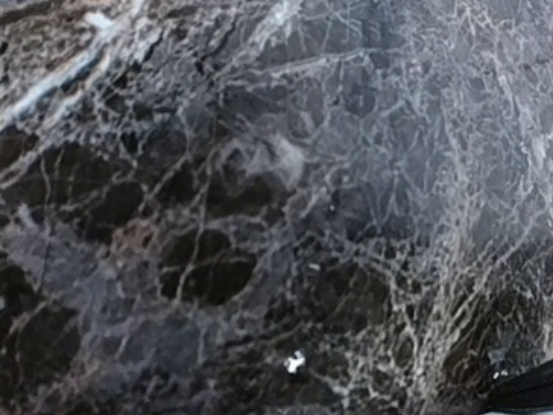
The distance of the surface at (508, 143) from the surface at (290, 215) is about 90 mm.
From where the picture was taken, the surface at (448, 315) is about 134 mm away.
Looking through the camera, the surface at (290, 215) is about 109 mm away.
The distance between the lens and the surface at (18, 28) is 81 mm.
